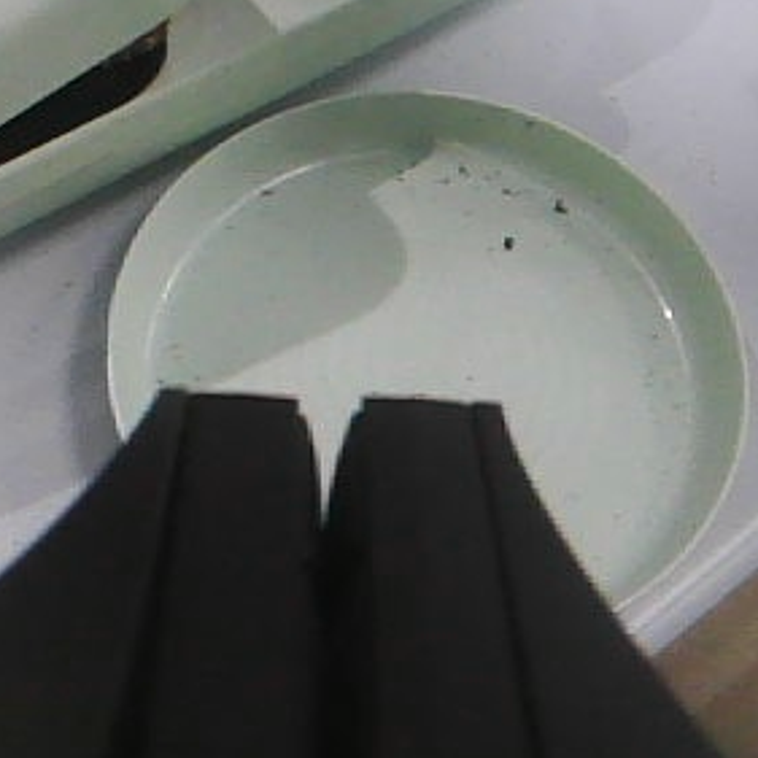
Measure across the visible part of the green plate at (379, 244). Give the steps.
Physical size ≈ 18.4 cm
Opposite edges: (153, 212), (744, 418)
Size in the image = √((744 − 153)² + (418 − 212)²) = 626 px
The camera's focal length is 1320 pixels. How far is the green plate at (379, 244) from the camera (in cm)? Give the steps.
Depth = focal length × physical size ÷ size in the image = 1320 × 18.4 ÷ 626 = 38.8 cm
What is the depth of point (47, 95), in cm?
37.6
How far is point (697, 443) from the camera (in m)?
0.38
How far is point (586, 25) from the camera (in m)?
0.49
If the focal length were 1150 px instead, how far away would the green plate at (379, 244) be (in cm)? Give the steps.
Depth = focal length × physical size ÷ size in the image = 1150 × 18.4 ÷ 626 = 33.8 cm
